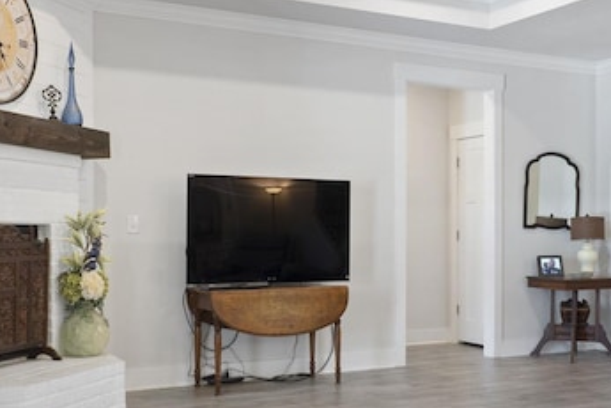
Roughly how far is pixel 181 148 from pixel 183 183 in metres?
0.23

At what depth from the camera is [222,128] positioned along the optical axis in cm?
562

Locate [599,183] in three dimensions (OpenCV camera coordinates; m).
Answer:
(2.54, -0.18, 6.99)

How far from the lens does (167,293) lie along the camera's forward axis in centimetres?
541

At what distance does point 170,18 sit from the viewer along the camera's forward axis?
18.1 feet

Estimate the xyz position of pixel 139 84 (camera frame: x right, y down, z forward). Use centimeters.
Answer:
(-103, -74, 541)

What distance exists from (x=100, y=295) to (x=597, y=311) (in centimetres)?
388

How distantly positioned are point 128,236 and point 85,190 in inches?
15.9

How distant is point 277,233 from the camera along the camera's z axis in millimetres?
5474

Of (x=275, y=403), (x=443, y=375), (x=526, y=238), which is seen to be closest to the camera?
(x=275, y=403)

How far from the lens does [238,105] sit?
5.67 metres

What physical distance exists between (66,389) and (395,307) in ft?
8.83

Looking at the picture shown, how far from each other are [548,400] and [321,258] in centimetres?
177

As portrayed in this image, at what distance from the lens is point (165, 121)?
215 inches

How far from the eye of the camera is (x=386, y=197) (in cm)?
612

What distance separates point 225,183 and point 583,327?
10.2 ft

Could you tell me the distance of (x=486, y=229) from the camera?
6672mm

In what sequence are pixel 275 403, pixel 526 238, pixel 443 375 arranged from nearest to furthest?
pixel 275 403 < pixel 443 375 < pixel 526 238

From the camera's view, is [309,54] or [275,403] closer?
[275,403]

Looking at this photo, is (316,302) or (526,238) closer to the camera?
(316,302)

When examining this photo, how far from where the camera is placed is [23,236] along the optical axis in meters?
4.56

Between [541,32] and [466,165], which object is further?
[466,165]

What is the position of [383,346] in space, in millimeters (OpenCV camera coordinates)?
(573, 1050, 6060)
